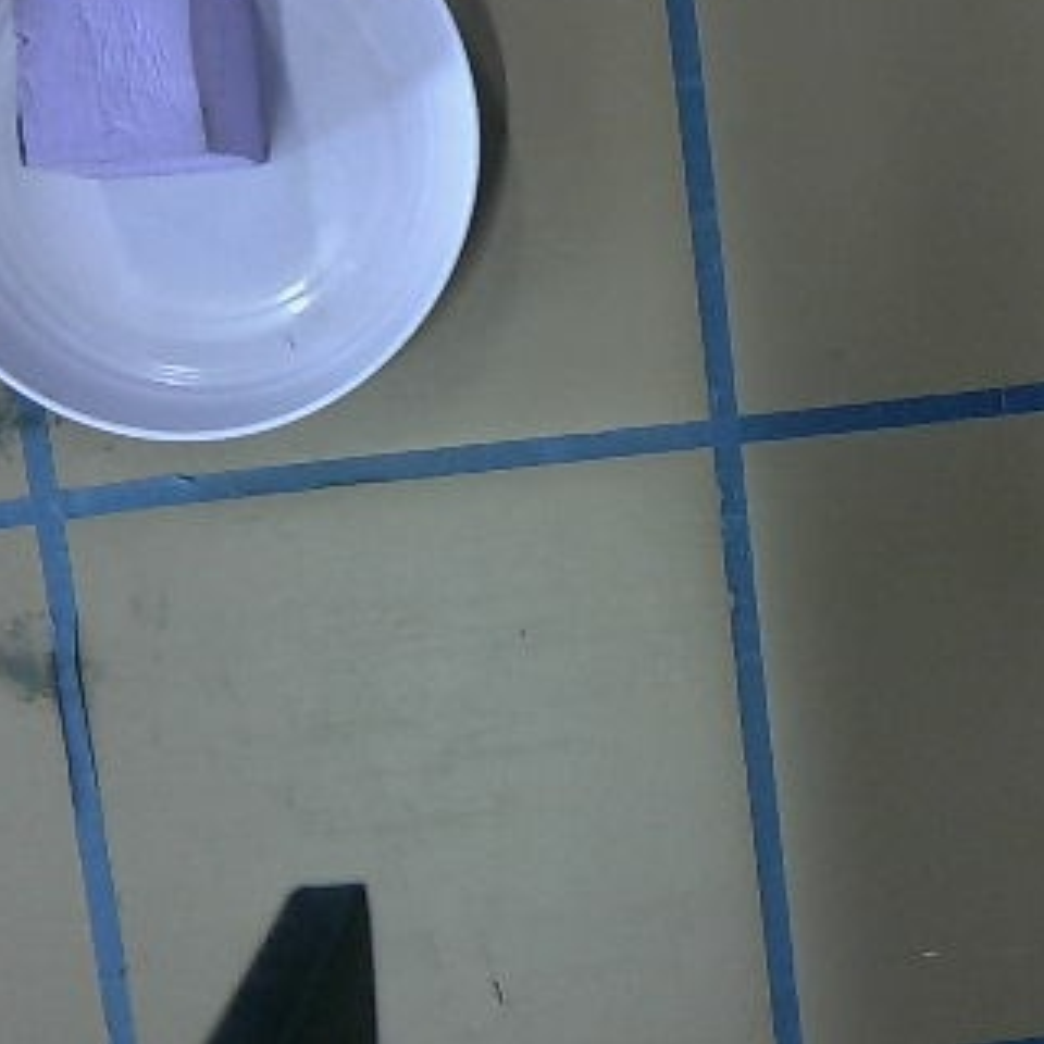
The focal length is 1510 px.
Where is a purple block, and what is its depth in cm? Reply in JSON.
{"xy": [132, 66], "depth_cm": 45.2}
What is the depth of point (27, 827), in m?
0.537
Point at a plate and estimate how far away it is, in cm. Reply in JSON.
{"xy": [275, 288], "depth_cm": 51.8}
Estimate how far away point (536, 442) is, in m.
0.527
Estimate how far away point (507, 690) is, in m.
0.534
